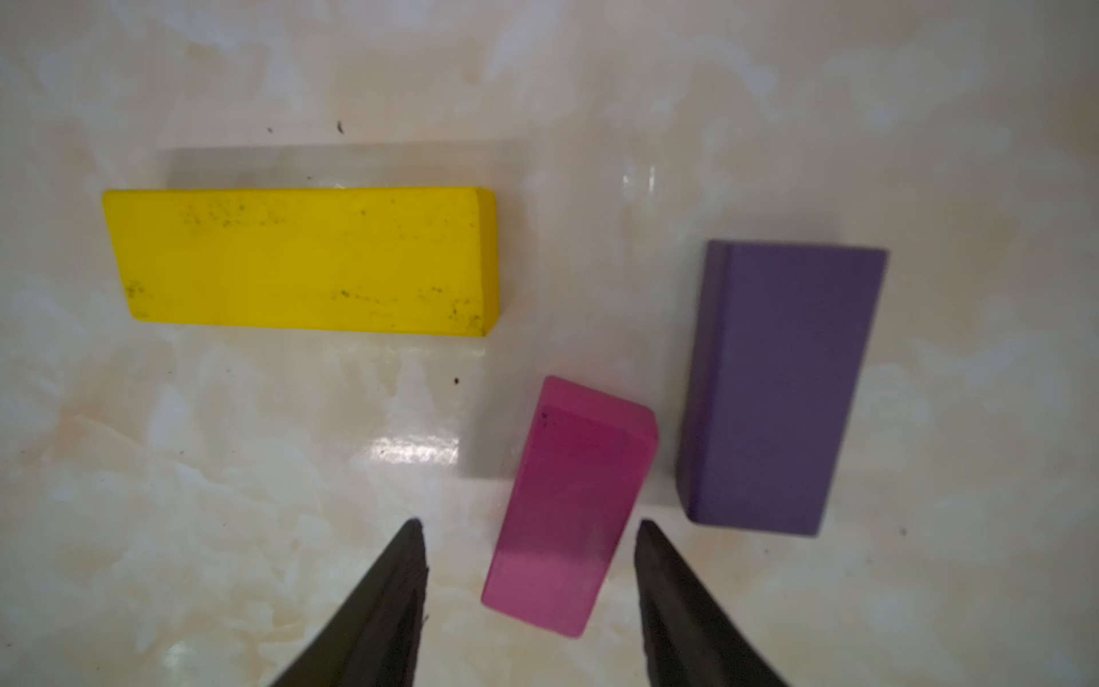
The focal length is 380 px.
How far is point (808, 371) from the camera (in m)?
0.08
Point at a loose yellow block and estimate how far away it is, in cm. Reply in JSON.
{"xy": [304, 261], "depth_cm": 9.0}
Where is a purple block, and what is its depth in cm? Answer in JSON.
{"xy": [773, 380], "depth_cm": 8.2}
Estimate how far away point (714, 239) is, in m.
0.09
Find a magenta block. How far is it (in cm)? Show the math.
Location: (570, 500)
Opposite edges: (512, 490), (625, 527)
Size in pixels = √((625 - 512)² + (527 - 490)²) = 119 px
Real size ≈ 2.8 cm
Distance = focal length · real size / size in pixels = 380 · 2.8 / 119 = 8.9 cm
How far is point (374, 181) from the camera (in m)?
0.10
